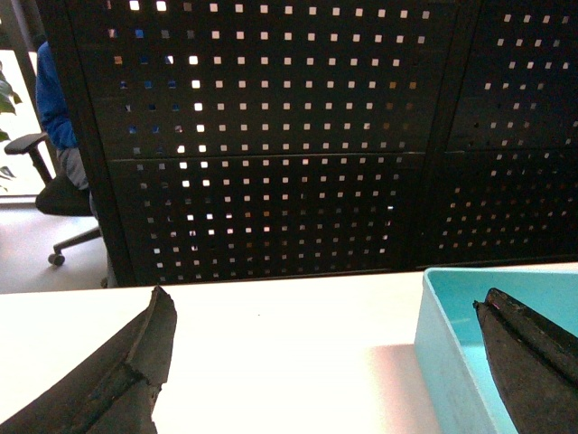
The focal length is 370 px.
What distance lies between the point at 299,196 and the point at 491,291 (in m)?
0.639

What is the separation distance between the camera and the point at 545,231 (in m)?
0.893

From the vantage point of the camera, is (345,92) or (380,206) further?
(380,206)

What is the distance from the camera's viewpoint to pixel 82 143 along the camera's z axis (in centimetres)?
60.8

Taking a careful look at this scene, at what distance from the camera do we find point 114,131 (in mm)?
609

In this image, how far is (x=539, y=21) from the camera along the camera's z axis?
63.0 centimetres

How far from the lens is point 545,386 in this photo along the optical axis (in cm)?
7.5

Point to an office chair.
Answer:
[54,193]

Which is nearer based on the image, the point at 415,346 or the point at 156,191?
the point at 415,346

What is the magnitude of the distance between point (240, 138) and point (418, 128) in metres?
0.338

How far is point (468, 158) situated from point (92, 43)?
27.68 inches

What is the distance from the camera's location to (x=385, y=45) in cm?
60.5

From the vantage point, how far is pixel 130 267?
2.464 feet

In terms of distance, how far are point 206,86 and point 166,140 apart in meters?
0.118

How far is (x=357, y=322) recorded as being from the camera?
1.509 feet

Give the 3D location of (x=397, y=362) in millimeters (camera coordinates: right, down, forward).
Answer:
(112, 153, 407)

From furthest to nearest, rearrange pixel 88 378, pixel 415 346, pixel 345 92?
pixel 345 92 → pixel 415 346 → pixel 88 378

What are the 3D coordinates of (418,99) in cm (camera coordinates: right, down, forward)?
(22.1, -23.1, 66.5)
